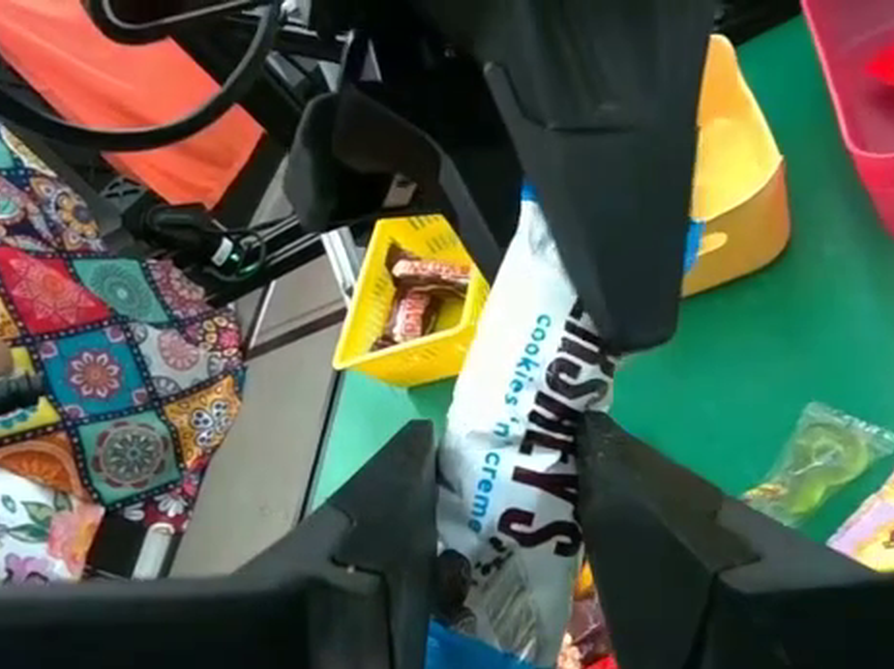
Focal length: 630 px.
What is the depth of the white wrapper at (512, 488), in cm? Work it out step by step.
Actual span ≈ 6.2 cm
Edges: (485, 640), (557, 248)
Span in the image = √((557 - 485)² + (640 - 248)²) = 399 px
Distance = focal length × actual span / span in the image = 630 × 6.2 / 399 = 9.8 cm
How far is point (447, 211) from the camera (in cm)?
13.7
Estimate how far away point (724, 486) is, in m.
0.279
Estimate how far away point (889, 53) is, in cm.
33.0
